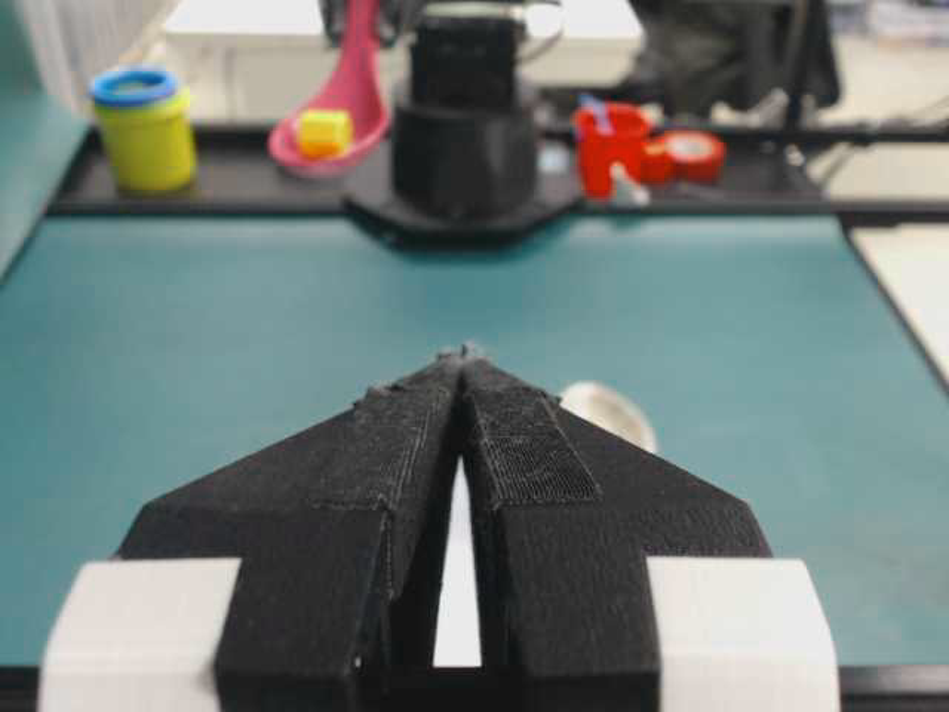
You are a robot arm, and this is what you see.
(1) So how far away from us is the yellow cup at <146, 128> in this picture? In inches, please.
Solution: 27.9 inches.
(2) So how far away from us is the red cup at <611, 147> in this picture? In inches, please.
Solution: 30.0 inches.
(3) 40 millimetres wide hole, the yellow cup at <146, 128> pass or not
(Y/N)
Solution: N.
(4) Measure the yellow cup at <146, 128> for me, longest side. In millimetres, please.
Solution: 101 millimetres.
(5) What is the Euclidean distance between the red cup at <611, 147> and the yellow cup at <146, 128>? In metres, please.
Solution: 0.362 metres.
